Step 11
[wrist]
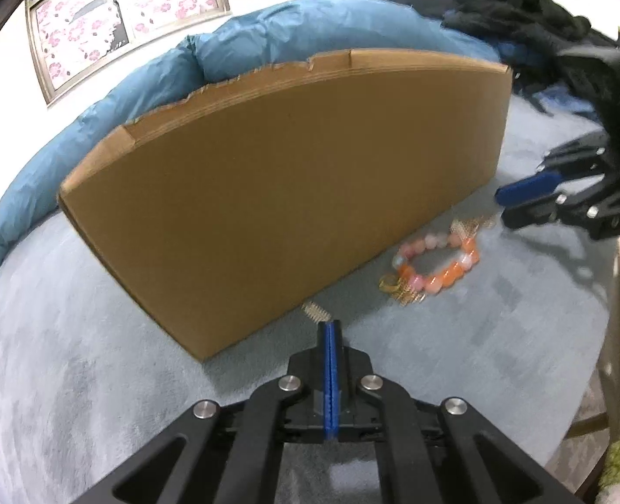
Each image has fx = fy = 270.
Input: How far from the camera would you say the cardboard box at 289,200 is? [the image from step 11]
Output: 10.7 cm
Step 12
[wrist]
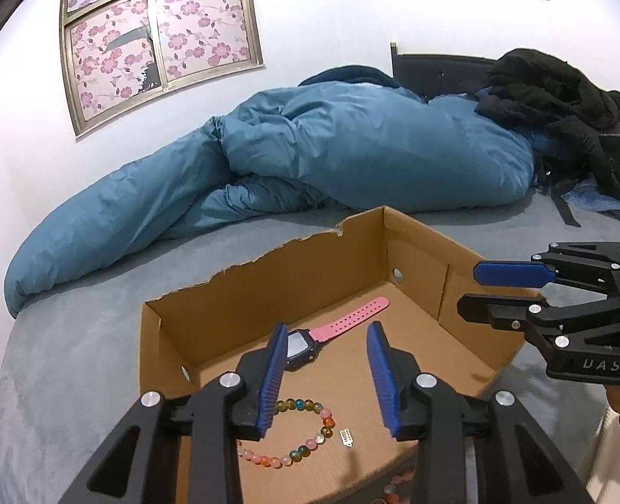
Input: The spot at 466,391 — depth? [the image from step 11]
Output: 9.5 cm
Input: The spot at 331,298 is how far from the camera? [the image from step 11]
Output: 15.0 cm
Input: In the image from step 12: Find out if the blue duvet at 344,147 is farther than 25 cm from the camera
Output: yes
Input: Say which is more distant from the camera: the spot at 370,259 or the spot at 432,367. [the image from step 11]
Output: the spot at 370,259
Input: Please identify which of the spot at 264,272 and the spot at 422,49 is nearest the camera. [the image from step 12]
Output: the spot at 264,272
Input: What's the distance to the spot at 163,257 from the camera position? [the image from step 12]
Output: 54.9 cm
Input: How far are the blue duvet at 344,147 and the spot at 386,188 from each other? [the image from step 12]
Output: 10.6 cm
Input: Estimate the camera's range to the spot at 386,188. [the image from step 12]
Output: 45.9 cm
